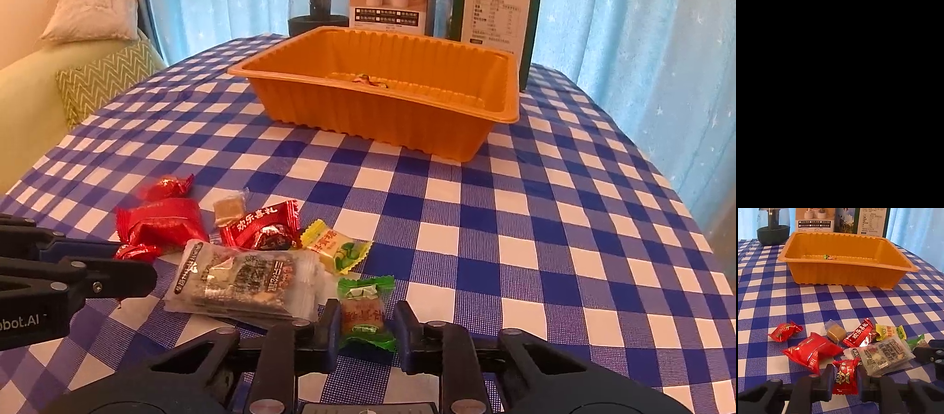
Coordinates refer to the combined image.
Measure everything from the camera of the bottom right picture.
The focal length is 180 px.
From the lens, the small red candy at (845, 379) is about 130 millimeters away.
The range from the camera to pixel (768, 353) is 205 millimeters.
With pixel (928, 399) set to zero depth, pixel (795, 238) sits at 345 millimeters.
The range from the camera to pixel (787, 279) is 359 millimeters.
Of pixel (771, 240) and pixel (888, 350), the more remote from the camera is pixel (771, 240).
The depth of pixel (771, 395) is 72 millimeters.
